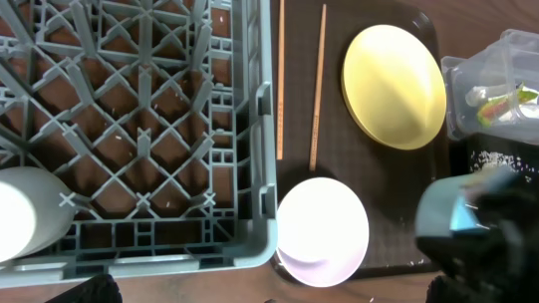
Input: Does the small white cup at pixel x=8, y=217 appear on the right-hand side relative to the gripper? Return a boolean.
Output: false
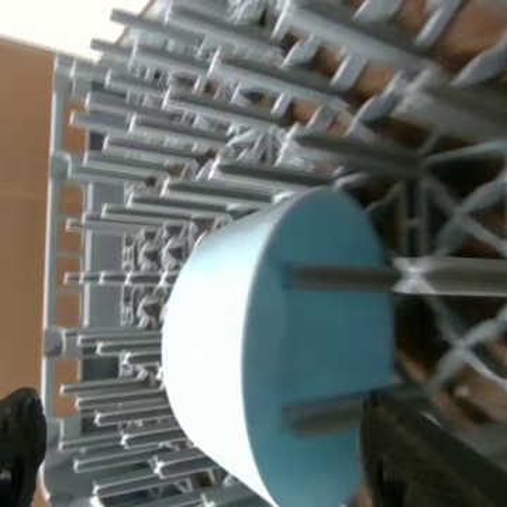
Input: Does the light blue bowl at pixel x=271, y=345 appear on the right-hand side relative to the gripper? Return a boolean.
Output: true
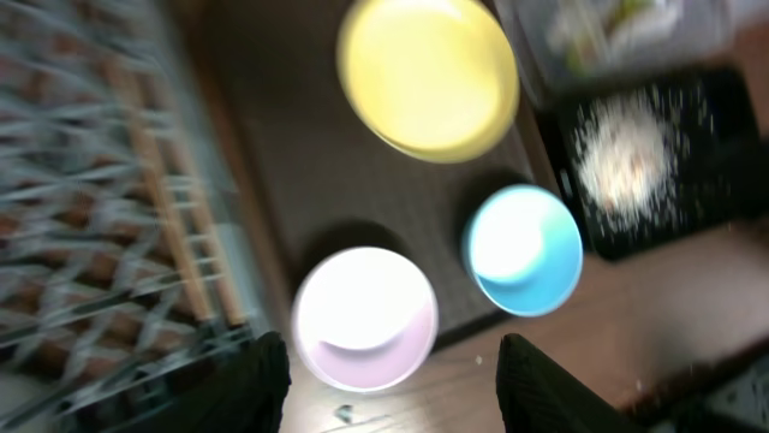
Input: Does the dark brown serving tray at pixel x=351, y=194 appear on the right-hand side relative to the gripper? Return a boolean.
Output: false
